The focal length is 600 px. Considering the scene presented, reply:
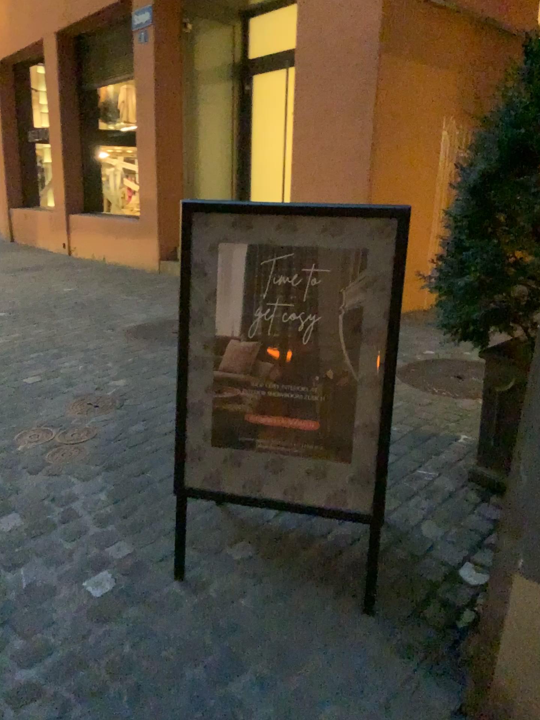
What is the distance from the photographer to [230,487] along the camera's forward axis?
1.80m

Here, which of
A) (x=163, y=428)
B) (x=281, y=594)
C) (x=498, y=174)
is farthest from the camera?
(x=163, y=428)

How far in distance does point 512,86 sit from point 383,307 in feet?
3.51

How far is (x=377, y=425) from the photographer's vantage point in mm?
1672

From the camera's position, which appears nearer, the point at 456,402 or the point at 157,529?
the point at 157,529

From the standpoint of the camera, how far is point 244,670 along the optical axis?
5.01 feet

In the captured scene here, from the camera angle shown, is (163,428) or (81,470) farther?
(163,428)

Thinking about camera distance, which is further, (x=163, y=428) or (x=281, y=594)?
(x=163, y=428)

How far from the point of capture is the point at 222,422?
70.0 inches

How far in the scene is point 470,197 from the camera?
214cm

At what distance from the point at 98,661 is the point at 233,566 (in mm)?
503

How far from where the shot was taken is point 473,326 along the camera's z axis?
220cm

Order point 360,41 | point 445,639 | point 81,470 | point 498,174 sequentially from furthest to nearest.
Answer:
point 360,41
point 81,470
point 498,174
point 445,639

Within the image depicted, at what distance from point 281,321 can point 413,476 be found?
1110 mm

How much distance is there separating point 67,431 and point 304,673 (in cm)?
174

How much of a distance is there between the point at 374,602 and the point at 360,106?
3970mm

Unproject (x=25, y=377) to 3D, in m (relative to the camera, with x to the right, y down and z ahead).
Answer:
(-1.45, 0.10, 3.54)

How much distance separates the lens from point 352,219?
62.4 inches

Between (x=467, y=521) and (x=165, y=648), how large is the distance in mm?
1153

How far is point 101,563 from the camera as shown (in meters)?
1.92

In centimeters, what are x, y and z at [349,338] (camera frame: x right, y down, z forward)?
(22, -6, 165)

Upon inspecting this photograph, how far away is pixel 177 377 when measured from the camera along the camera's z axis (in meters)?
1.80

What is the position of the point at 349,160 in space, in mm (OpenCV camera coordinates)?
(639, -1608, 4782)
